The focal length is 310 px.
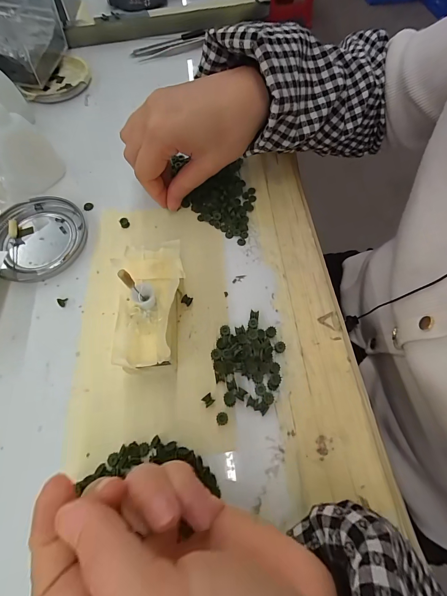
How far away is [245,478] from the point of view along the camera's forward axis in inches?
8.22

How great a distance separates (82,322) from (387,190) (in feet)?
3.373

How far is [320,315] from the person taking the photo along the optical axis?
0.241m

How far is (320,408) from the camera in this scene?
0.220 meters

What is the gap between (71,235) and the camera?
26.4 cm

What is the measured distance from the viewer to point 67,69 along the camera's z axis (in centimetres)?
34.1

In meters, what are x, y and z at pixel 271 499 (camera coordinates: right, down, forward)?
(0.029, 0.116, 0.205)

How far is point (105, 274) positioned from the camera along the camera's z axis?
252 millimetres

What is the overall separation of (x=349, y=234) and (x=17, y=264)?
41.91 inches

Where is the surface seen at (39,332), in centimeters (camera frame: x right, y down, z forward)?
(-13.6, 2.2, 24.0)

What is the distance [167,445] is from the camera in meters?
0.212

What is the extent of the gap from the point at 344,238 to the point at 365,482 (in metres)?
1.024

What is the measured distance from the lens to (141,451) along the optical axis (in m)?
0.211

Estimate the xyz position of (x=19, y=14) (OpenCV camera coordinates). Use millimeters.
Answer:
(-231, -320, 305)

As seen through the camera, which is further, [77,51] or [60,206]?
[77,51]

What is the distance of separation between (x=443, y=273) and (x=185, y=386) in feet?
0.630

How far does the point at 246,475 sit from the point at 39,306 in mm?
189

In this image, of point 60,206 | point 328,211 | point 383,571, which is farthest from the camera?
point 328,211

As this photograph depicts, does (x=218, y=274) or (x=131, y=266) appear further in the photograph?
(x=218, y=274)

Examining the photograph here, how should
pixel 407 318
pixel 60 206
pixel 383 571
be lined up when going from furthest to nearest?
pixel 60 206 > pixel 407 318 > pixel 383 571

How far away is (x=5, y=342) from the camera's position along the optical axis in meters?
0.236

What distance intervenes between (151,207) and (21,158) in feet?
0.369
